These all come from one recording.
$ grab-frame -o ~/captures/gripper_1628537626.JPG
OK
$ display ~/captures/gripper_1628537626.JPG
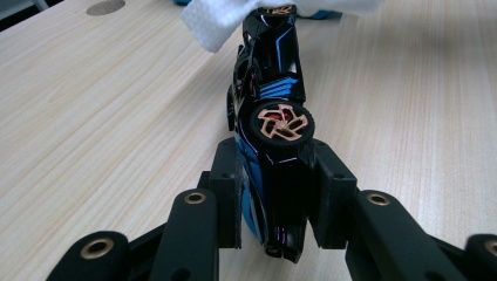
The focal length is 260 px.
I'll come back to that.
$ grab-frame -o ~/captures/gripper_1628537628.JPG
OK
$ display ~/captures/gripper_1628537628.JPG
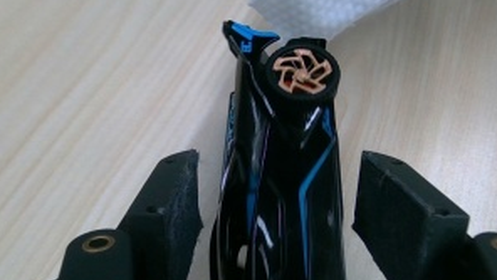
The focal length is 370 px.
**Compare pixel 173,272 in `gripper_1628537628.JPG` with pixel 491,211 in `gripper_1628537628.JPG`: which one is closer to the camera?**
Checking pixel 173,272 in `gripper_1628537628.JPG` against pixel 491,211 in `gripper_1628537628.JPG`, the one with less depth is pixel 173,272 in `gripper_1628537628.JPG`.

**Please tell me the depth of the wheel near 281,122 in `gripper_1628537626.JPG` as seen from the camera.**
The depth of the wheel near 281,122 in `gripper_1628537626.JPG` is 7.5 centimeters.

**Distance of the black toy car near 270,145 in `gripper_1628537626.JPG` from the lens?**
The picture puts the black toy car near 270,145 in `gripper_1628537626.JPG` at a depth of 7.1 centimeters.

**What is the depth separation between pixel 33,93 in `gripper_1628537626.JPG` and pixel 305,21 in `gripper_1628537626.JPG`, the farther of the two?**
With pixel 33,93 in `gripper_1628537626.JPG` set to zero depth, pixel 305,21 in `gripper_1628537626.JPG` sits at 4.1 centimeters.

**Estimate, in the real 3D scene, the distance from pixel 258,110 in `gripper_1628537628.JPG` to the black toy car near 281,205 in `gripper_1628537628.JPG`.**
The straight-line distance between pixel 258,110 in `gripper_1628537628.JPG` and the black toy car near 281,205 in `gripper_1628537628.JPG` is 2.3 centimeters.

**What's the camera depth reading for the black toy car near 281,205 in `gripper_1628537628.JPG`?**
The depth of the black toy car near 281,205 in `gripper_1628537628.JPG` is 7.9 centimeters.

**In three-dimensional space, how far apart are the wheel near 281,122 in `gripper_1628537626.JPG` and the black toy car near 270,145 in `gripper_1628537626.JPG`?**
The distance from the wheel near 281,122 in `gripper_1628537626.JPG` to the black toy car near 270,145 in `gripper_1628537626.JPG` is 0.9 centimeters.

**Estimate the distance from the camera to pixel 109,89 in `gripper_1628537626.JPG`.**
Pixel 109,89 in `gripper_1628537626.JPG` is at a depth of 21.5 centimeters.

